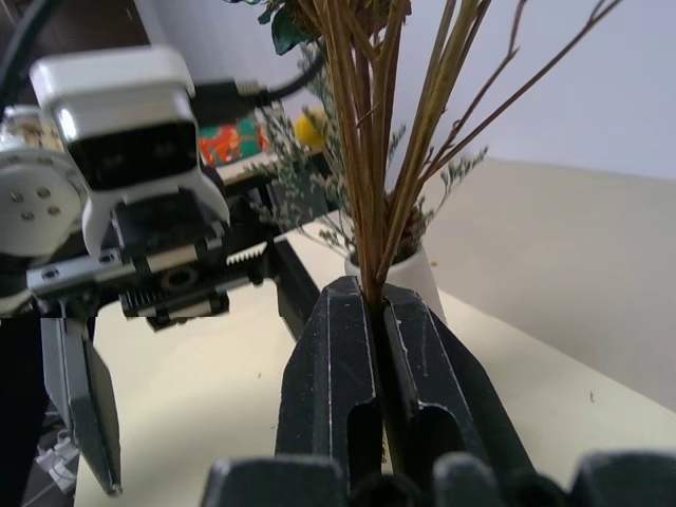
Question: What's the range from the camera to pixel <213, 473>? Roughly is fine.
Answer: I'd say 47 mm.

Question: Say which is nearer to the lens: pixel <363, 162> or pixel <251, 466>.
Answer: Pixel <251, 466>, I think.

Question: How far away from the viewer does pixel <138, 117> sit? Roughly is fine.
Answer: It's about 135 mm away.

Question: What is the Euclidean distance between pixel <148, 221> and pixel <74, 313>? Roughly is fine.
Answer: approx 45 mm

Question: Please tell me the depth of pixel <41, 248> as seen from the camera. Roughly is fine.
Answer: About 219 mm.

Question: Straight-line distance, pixel <363, 162> to pixel <41, 248>? Roughly is fine.
Answer: Around 213 mm, point to point.

Question: How far back from the lens is pixel <148, 221>? Roughly is fine.
Answer: Somewhere near 162 mm.

Question: What depth does the camera see pixel <74, 313> at? Roughly is fine.
Answer: It's about 160 mm away.

